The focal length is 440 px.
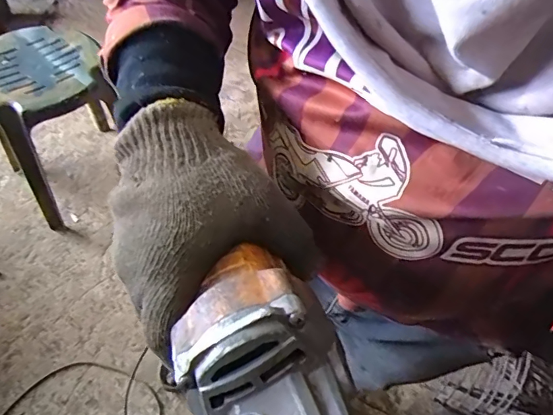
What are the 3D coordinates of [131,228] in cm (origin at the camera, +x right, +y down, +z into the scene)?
(-7.6, 1.1, 23.0)

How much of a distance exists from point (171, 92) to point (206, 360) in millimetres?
144

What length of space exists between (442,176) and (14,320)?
120.8 cm

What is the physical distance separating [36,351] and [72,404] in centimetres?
16.5

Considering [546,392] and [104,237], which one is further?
[104,237]

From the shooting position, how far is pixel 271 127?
29.9 centimetres

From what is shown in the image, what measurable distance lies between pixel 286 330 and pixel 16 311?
3.889 ft

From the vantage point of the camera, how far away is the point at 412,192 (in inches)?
8.95

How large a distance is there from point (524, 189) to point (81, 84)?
1036mm

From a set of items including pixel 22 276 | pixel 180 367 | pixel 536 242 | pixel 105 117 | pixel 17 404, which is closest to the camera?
pixel 180 367

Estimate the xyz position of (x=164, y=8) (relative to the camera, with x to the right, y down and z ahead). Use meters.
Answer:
(-0.068, -0.120, 0.265)

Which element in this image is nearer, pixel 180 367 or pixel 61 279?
pixel 180 367

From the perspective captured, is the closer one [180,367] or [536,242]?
[180,367]

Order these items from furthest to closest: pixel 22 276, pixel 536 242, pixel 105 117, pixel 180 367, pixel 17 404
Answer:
pixel 105 117, pixel 22 276, pixel 17 404, pixel 536 242, pixel 180 367

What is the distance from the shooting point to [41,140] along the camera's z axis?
4.672 ft

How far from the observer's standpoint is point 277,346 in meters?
0.184

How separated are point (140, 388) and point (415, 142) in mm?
1040

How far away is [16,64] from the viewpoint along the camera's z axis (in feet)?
3.420

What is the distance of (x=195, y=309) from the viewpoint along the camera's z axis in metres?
0.207

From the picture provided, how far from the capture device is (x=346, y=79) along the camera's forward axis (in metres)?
0.230

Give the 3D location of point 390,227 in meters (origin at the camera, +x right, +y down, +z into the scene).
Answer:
(0.061, 0.011, 0.241)

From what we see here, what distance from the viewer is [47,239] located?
125.8cm

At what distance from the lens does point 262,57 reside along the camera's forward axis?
1.011 feet
